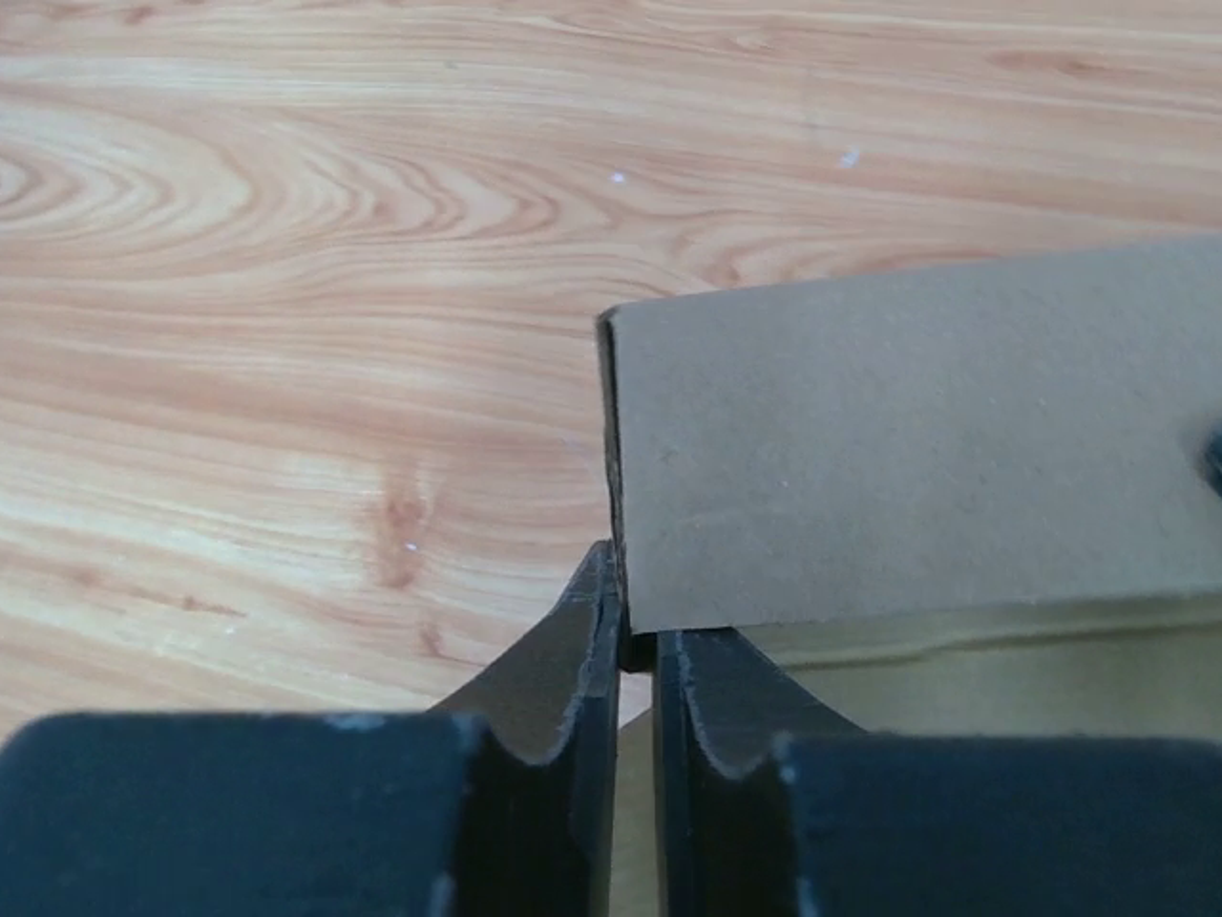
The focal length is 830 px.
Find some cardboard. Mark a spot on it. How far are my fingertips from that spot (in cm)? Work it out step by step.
Where the fingertips would meet: pixel (636, 563), depth ≈ 14.9 cm
Cardboard: pixel (907, 440), depth ≈ 10.9 cm
Ahead = object depth - fingertip depth = 10.9 - 14.9 = -4.0 cm
Right of the fingertips ≈ 3.6 cm
Down from the fingertips ≈ -2.1 cm
Straight-line distance = √(ahead² + right² + down²) = √((-4.0)² + 3.6² + (-2.1)²) = 5.8 cm
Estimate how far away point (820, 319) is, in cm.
11.5
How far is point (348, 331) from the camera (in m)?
0.24
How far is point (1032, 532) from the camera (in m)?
0.10
